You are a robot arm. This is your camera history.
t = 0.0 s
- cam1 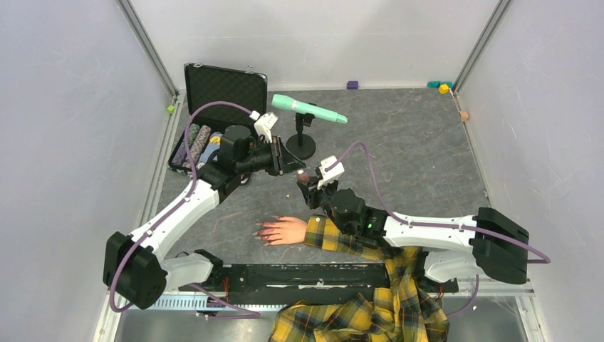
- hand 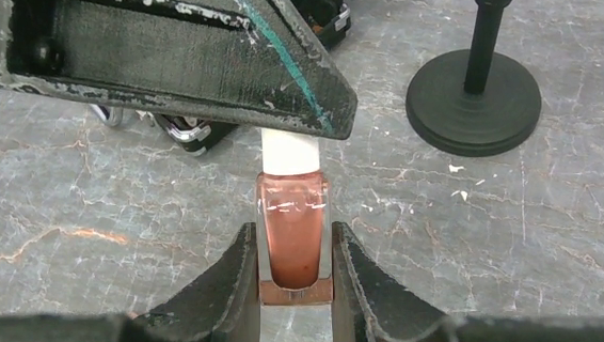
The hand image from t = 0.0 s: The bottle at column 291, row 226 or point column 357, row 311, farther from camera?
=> bottle at column 291, row 226
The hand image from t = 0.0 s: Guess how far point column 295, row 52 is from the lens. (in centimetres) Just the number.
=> 11.4
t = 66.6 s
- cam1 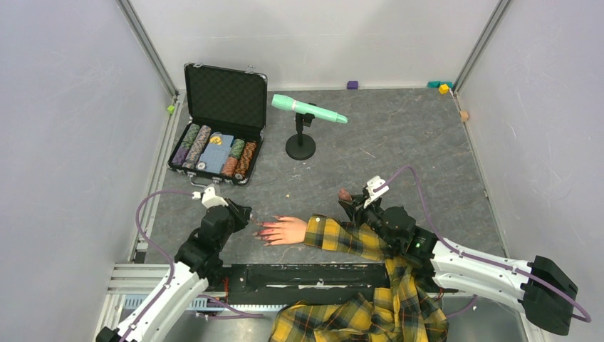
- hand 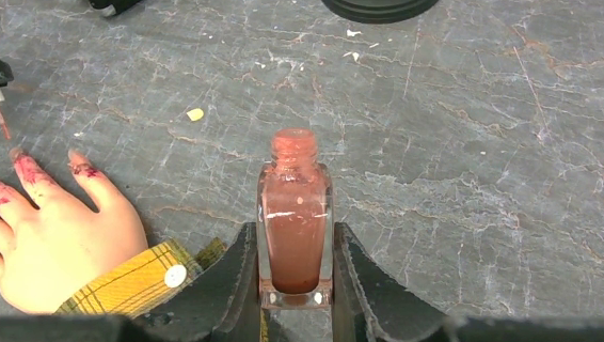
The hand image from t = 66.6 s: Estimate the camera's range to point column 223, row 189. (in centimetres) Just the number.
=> 31.3
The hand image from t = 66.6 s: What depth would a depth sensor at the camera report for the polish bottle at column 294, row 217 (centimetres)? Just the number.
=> 11.8
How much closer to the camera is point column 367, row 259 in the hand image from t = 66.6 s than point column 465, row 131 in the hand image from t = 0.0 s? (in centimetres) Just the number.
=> 25.7
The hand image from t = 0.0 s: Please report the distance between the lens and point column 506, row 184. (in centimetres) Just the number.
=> 35.4
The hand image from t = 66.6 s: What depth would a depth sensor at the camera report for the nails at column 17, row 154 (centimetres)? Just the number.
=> 34.2
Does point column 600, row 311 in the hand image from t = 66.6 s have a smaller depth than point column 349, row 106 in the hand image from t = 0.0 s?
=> no
